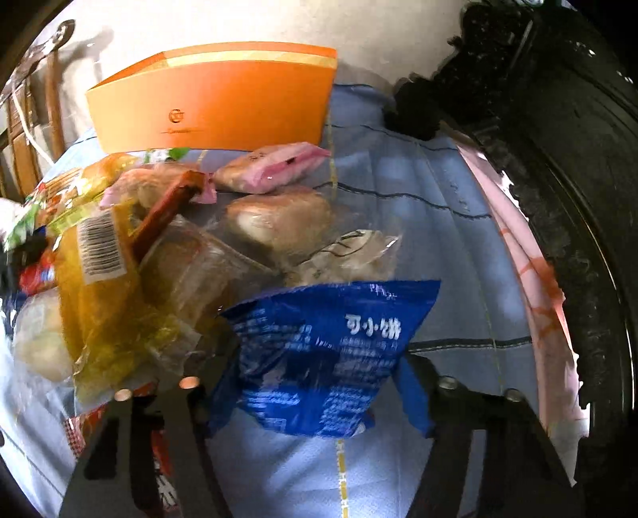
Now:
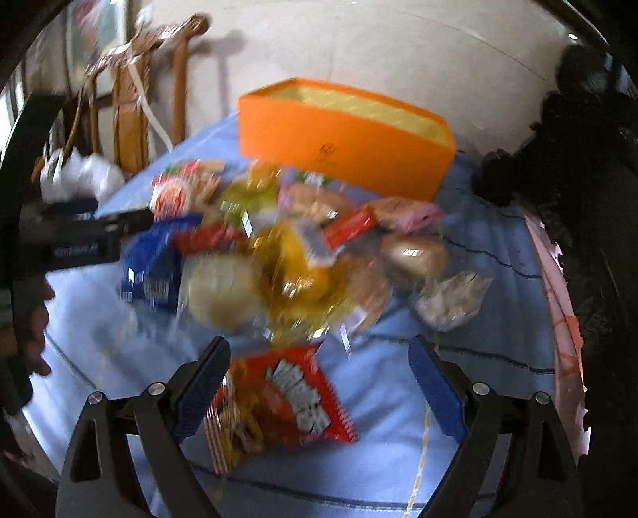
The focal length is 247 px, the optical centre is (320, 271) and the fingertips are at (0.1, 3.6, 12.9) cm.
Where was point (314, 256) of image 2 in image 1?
[92, 269]
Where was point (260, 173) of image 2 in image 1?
[89, 171]
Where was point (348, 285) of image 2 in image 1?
[171, 292]
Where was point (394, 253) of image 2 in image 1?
[241, 224]
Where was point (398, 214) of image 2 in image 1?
[247, 168]
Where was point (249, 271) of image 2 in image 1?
[57, 307]
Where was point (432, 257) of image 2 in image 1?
[288, 219]
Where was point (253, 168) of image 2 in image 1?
[86, 168]
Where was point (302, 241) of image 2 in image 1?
[82, 251]
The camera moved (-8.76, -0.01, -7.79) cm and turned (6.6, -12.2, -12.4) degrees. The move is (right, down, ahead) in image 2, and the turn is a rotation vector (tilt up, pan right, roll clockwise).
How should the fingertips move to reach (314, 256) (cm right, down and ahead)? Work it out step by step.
Same point in image 1: (92, 269)
Lens distortion: too large to triangulate
Depth by eye ≈ 18.0 cm
Right of the camera = (x − centre x) × depth ÷ focal length = (314 − 320) × 18.0 ÷ 247 = -0.4 cm
Down from the camera = (y − centre y) × depth ÷ focal length = (256 − 271) × 18.0 ÷ 247 = -1.1 cm
From the fingertips = (right, down, depth) − fingertips = (-0.4, -1.1, 18.0) − (0.1, 3.6, 12.9) = (-0.5, -4.7, 5.1) cm
If I closed now, would that point be between the fingertips? no
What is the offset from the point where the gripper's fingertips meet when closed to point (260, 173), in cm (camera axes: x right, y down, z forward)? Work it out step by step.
Same point in image 1: (89, 171)
Lens distortion: too large to triangulate
Depth by eye ≈ 27.5 cm
Right of the camera ≈ -7.3 cm
Down from the camera ≈ -11.8 cm
From the fingertips = (right, down, depth) − fingertips = (-7.3, -11.8, 27.5) − (0.1, 3.6, 12.9) = (-7.4, -15.4, 14.6) cm
If I closed now, would that point be between the fingertips? no
